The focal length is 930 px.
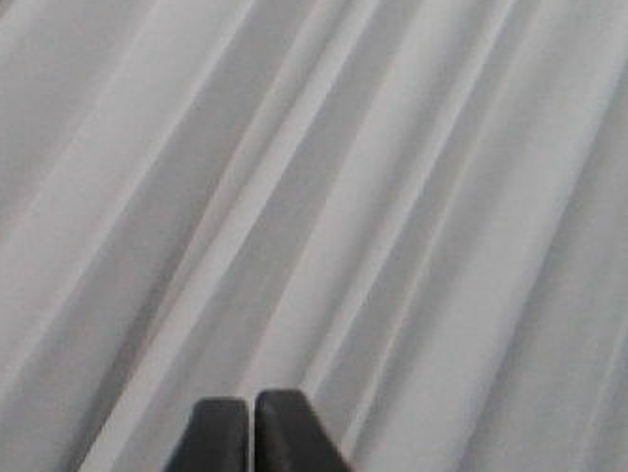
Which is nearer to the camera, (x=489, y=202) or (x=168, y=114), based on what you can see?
(x=168, y=114)

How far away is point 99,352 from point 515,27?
0.585 m

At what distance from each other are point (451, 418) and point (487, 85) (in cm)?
34.8

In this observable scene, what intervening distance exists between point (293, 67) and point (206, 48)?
86mm

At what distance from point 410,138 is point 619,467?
37.2 cm

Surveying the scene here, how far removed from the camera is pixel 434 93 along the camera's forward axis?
943 mm

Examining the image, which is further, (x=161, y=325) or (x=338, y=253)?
(x=338, y=253)

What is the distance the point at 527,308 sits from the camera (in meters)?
0.916

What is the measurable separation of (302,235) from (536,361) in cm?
26.5

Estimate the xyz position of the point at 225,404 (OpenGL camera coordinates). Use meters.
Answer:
(-0.011, -0.021, -0.113)

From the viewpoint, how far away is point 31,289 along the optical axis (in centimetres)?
78.5

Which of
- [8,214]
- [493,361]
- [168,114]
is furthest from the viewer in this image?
[493,361]

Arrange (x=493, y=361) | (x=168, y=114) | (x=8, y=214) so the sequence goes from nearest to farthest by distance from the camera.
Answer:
(x=8, y=214)
(x=168, y=114)
(x=493, y=361)

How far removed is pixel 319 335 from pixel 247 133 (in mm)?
202

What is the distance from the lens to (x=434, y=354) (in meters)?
0.910

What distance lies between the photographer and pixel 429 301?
91.1cm

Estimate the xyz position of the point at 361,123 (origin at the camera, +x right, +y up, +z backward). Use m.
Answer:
(0.046, 0.109, -0.904)

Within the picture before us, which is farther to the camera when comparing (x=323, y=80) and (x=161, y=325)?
(x=323, y=80)

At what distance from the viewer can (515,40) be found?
3.419ft

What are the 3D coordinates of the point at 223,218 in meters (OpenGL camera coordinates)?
(-0.083, 0.016, -0.851)

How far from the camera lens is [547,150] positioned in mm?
1008

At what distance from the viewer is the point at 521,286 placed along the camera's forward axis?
916 mm

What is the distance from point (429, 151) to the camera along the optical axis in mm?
931
